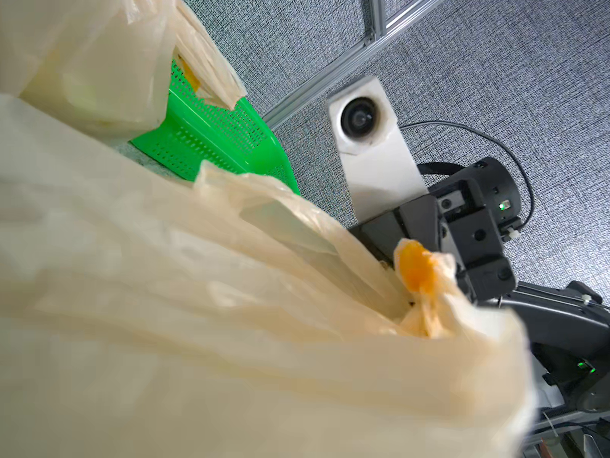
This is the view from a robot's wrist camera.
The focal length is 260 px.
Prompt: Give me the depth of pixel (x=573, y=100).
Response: 59.6 cm.

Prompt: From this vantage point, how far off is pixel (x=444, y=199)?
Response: 15.8 cm.

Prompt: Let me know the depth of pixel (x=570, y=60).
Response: 59.9 cm.

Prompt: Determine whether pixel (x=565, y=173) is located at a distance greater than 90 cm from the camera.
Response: Nope.

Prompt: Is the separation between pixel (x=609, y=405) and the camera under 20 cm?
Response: Nope.

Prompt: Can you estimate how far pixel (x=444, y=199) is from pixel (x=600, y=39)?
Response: 83.3 cm.

